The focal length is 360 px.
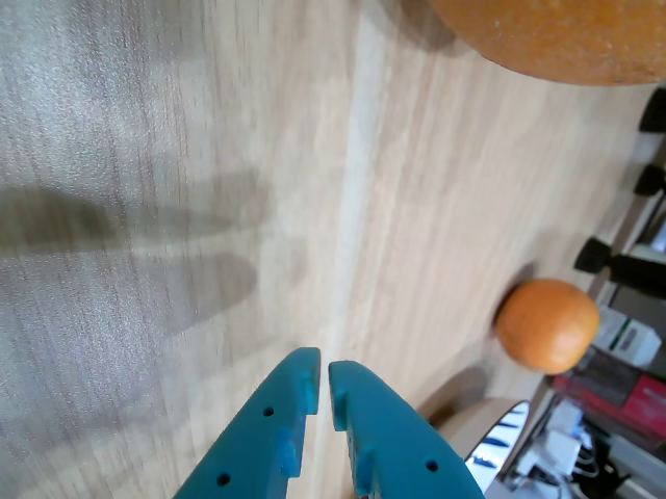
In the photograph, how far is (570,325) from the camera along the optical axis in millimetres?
294
